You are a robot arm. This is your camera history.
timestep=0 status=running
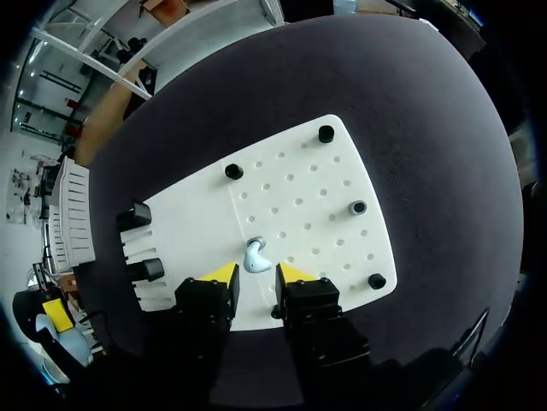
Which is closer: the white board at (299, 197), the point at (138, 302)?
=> The white board at (299, 197)
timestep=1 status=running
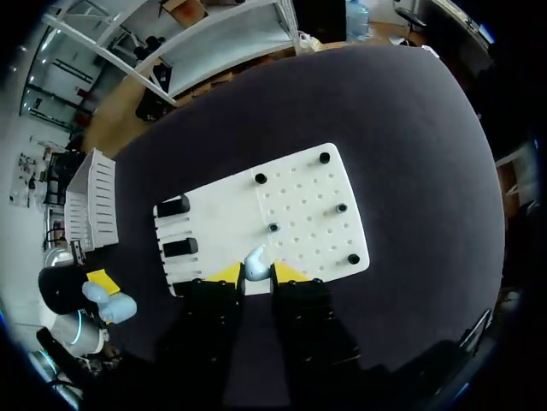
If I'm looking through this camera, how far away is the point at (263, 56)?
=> Around 114.0 cm
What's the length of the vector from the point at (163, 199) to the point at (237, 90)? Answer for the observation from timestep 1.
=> Around 22.5 cm
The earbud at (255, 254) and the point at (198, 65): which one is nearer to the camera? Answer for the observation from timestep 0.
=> The earbud at (255, 254)
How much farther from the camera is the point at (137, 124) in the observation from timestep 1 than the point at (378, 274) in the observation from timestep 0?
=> 139.3 cm
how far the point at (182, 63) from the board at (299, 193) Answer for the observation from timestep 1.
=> Around 178.8 cm
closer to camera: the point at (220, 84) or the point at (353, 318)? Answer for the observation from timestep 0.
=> The point at (353, 318)
